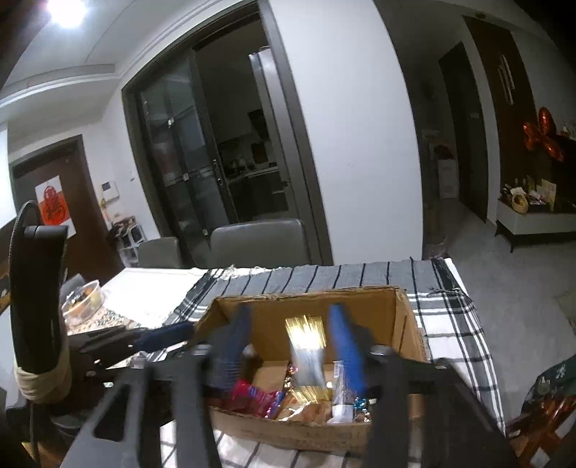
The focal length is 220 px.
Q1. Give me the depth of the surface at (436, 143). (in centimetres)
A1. About 251.2 centimetres.

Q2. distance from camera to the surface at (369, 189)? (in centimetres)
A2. The camera is 116.2 centimetres from the surface at (369, 189).

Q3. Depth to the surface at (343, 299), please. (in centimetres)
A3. It's 23.6 centimetres away.

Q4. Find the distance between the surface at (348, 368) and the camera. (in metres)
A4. Roughly 0.074 metres from the viewpoint.

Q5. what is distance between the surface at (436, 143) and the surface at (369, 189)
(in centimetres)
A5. Roughly 250.8 centimetres in a straight line.

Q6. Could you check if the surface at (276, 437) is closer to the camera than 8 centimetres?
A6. no

